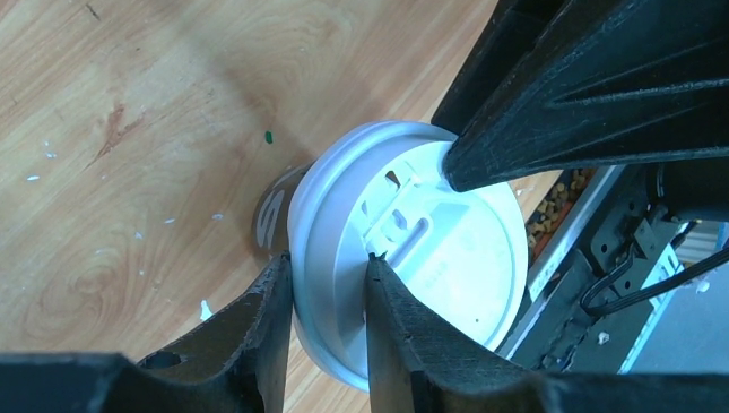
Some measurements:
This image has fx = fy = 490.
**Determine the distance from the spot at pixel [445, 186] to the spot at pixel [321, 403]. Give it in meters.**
Around 0.156 meters.

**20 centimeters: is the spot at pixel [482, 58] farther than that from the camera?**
No.

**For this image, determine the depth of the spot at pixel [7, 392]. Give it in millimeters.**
Around 31 millimeters.

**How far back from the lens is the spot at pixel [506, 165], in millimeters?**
Around 146 millimeters.

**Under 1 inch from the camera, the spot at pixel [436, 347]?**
No.

